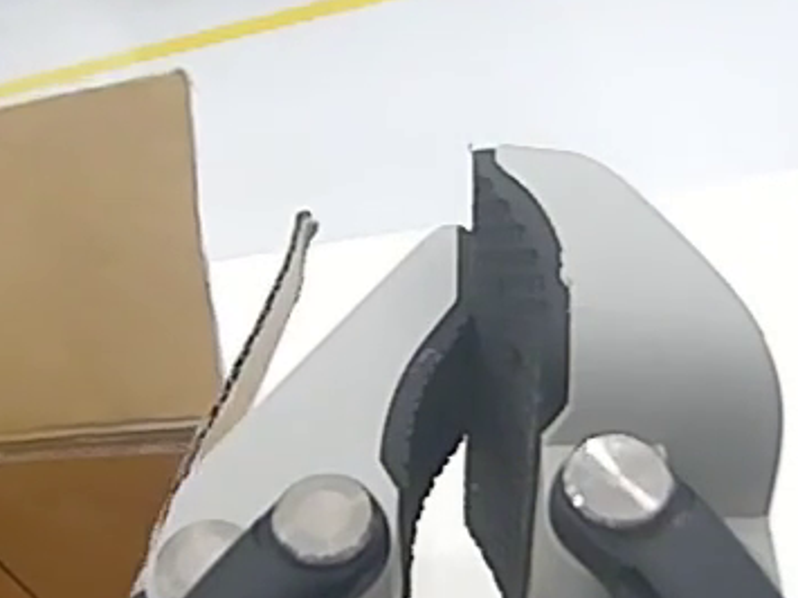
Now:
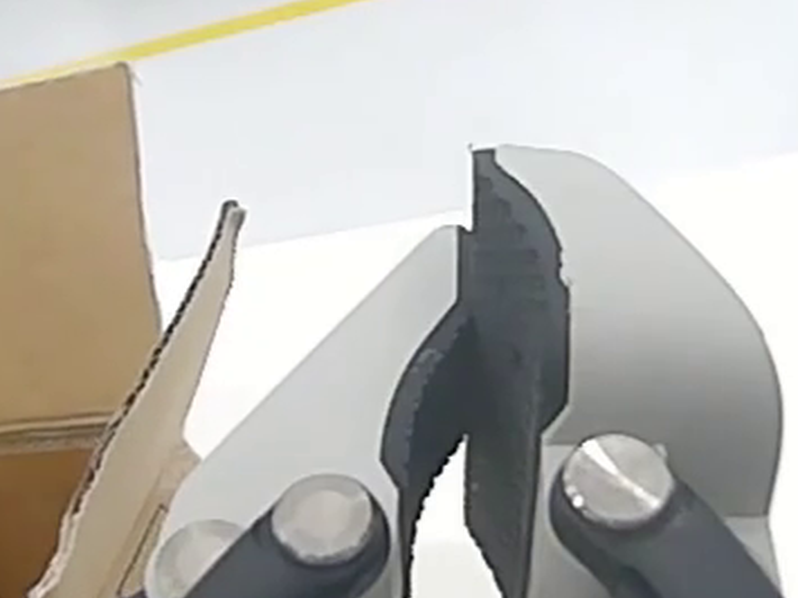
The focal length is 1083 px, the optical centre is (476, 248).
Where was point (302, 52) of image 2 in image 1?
[318, 54]
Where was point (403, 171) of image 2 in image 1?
[416, 174]
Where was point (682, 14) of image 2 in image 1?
[698, 19]
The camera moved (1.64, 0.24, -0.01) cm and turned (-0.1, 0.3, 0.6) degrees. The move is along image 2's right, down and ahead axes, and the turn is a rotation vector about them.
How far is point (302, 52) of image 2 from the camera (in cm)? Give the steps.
In image 1: (318, 54)
Lens distortion: small
With the camera's turn undone = (318, 54) rotated by (0.1, -0.3, -0.6) degrees = (310, 54)
Shift in x = 310 − 302 = 8 px, too small to triangulate
Estimated depth ≈ 244.8 cm
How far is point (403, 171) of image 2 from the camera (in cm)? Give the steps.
In image 1: (416, 174)
Lens distortion: small
With the camera's turn undone = (416, 174) rotated by (0.1, -0.3, -0.6) degrees = (410, 173)
Shift in x = 410 − 403 = 7 px, too small to triangulate
Estimated depth ≈ 193.5 cm
